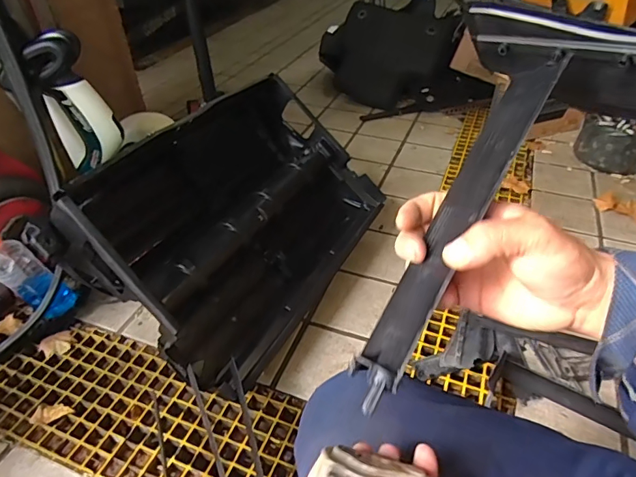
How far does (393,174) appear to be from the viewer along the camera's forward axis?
5.774 ft

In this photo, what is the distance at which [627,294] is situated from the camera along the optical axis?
12.32 inches

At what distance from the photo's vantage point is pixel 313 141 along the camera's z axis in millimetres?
1442

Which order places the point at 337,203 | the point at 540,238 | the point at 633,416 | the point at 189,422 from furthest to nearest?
the point at 337,203
the point at 189,422
the point at 633,416
the point at 540,238

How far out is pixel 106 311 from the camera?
1.23 m

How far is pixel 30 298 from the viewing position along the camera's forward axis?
44.90 inches

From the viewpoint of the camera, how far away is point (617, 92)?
354 millimetres

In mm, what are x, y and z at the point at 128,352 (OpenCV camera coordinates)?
(-466, 281, 1121)

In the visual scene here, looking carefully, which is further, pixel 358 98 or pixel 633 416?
pixel 358 98

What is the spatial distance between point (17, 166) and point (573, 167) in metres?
1.90

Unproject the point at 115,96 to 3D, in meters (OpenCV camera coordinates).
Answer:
(-0.724, -0.510, 1.631)

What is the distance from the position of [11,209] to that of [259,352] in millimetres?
703

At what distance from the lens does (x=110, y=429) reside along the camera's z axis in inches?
37.57

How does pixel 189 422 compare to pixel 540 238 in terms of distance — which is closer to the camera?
pixel 540 238

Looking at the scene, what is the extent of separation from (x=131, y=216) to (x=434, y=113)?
5.245 ft

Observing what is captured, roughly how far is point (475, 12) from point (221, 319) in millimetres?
873

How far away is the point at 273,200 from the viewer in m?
1.21

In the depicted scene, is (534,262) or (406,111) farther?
(406,111)

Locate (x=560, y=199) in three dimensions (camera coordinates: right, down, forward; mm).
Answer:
(858, -137, 1610)

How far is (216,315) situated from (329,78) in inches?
69.87

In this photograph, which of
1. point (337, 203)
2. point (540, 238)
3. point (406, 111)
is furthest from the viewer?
point (406, 111)

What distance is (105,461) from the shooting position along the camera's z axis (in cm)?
89.8

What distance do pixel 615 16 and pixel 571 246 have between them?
2.07 metres
